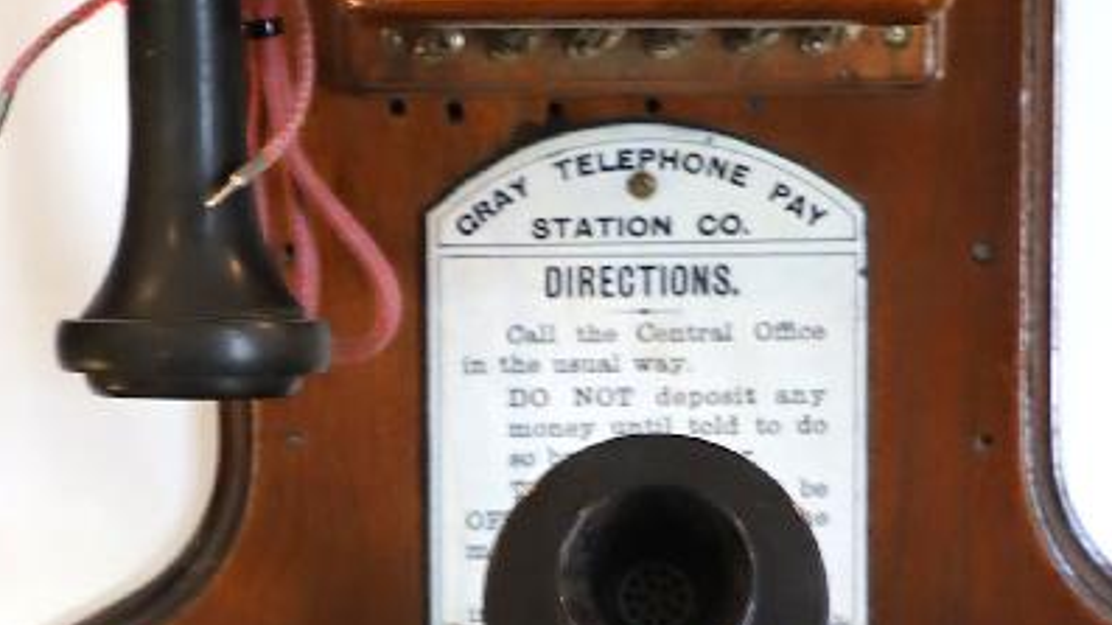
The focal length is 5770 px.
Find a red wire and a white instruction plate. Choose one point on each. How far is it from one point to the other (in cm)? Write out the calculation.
Red wire: at (301, 35), depth ≈ 159.9 cm
White instruction plate: at (642, 346), depth ≈ 165.2 cm
Offset in the image plane ≈ 12.8 cm
Depth offset = 165.2 - 159.9 = 5.3 cm
Distance = √(offset in the image plane² + depth offset²) = √(12.8² + 5.3²) = 13.9 cm
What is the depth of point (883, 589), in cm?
165.9
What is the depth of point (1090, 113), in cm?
166.3
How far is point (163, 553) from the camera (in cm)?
169.6
